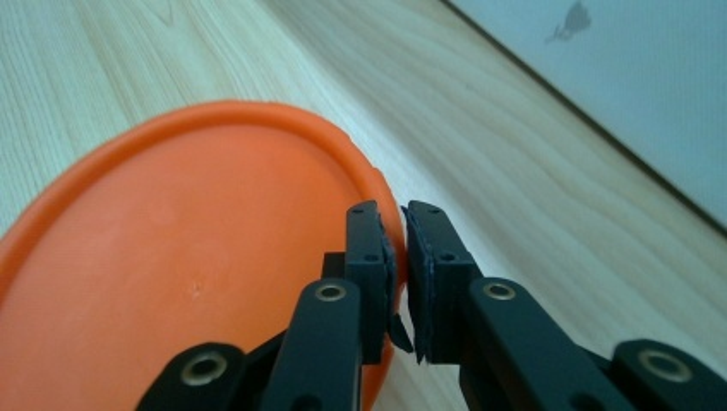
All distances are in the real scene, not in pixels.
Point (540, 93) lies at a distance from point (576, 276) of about 0.095m.
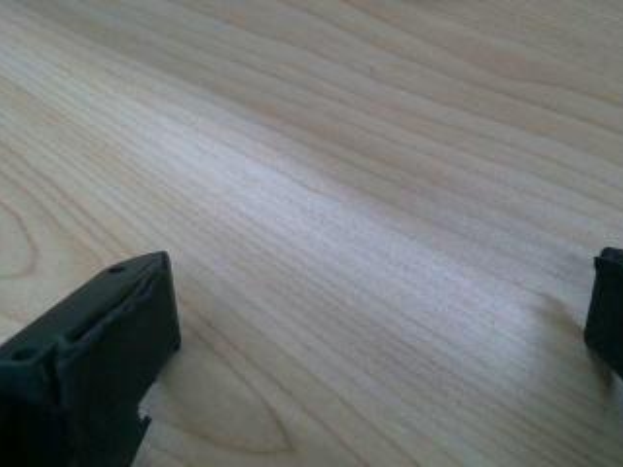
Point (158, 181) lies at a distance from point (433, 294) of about 0.079m.
